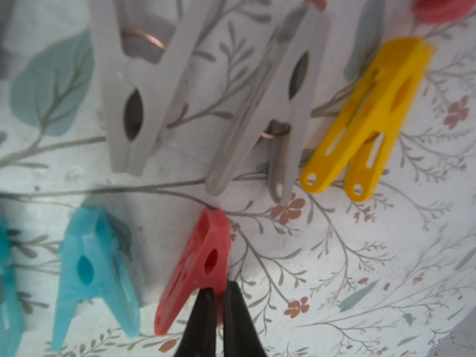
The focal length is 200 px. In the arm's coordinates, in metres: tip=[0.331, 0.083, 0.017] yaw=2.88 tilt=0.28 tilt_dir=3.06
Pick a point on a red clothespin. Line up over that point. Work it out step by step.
Red clothespin: at (204, 261)
Going straight down, the gripper lands at: (217, 283)
Error right in the image ≈ -0.007 m
Error up in the image ≈ 0.028 m
Image right, in the arm's axes = (cos(yaw), sin(yaw)) = (cos(2.88), sin(2.88)) = (-0.966, 0.259)
Image up, in the arm's axes = (-sin(yaw), cos(yaw)) = (-0.259, -0.966)
Move = error right · image right + error up · image up = -0.007 · (-0.966, 0.259) + 0.028 · (-0.259, -0.966) = (0.000, -0.029) m
Goal = tip + move = (0.331, 0.083) + (0.000, -0.029) = (0.331, 0.054) m
Distance to move = √(0.000² + (-0.029)²) = 0.029 m
Lined up before the move (within 0.02 m)? 0.029 ≥ 0.02, so no
